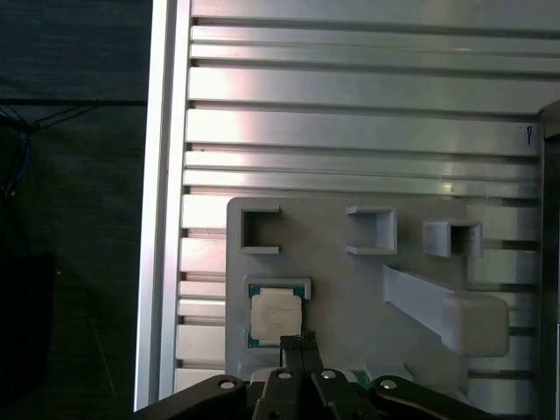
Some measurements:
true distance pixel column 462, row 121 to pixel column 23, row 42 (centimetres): 148
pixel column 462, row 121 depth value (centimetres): 32
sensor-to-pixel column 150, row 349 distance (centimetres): 32
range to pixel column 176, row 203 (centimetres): 32
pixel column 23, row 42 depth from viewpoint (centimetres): 121
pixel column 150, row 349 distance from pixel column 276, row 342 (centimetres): 12
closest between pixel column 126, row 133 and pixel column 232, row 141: pixel column 232, row 141
